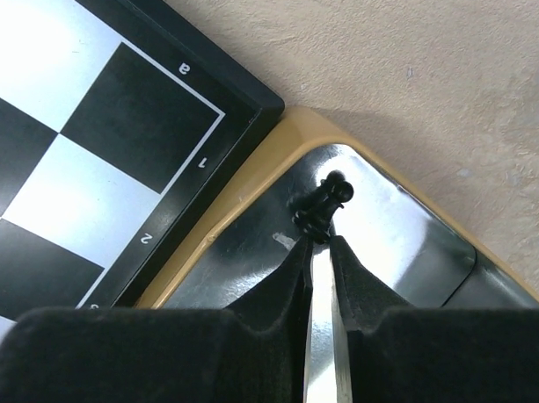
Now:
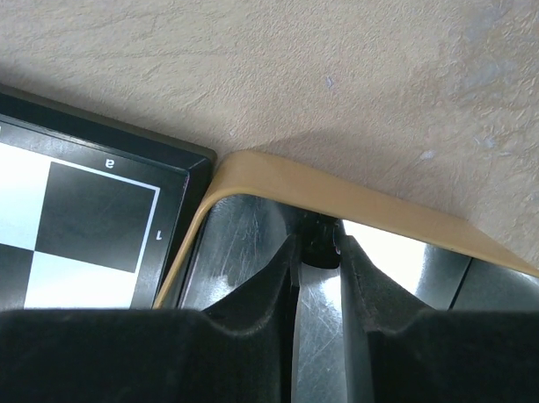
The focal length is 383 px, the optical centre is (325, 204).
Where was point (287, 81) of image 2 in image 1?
[373, 56]
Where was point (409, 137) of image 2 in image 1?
[455, 151]
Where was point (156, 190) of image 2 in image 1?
[221, 114]
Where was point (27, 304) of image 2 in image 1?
[20, 194]
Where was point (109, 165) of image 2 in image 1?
[183, 70]
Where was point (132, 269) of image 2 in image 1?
[158, 190]
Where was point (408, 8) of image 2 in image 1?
[500, 34]
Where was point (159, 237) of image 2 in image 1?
[202, 165]
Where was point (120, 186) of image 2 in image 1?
[184, 97]
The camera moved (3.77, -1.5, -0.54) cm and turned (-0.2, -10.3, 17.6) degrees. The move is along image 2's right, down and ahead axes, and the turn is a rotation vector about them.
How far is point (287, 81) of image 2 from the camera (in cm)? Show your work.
Match in image 1: (373, 56)
Lens distortion: small
Without the rotation = (373, 56) rotated by (0.2, 10.3, -17.6) degrees = (395, 32)
Parallax in x = 395 - 287 = 108 px
Pixels from centre = 395 - 325 = 70 px
Depth = (focal length × move right - pixels from centre × move ahead) / parallax = (383 × 3.77 - 70 × (-0.54)) / 108 = (1443.91 - (-37.8)) / 108 = 1481.71 / 108 = 13.7 cm
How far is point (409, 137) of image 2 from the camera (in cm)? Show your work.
Match in image 1: (455, 151)
Lens distortion: small
Without the rotation = (455, 151) rotated by (0.2, 10.3, -17.6) degrees = (512, 95)
Parallax in x = 512 - 409 = 103 px
Pixels from centre = 512 - 325 = 187 px
Depth = (focal length × move right - pixels from centre × move ahead) / parallax = (383 × 3.77 - 187 × (-0.54)) / 103 = (1443.91 - (-100.98)) / 103 = 1544.89 / 103 = 15.0 cm
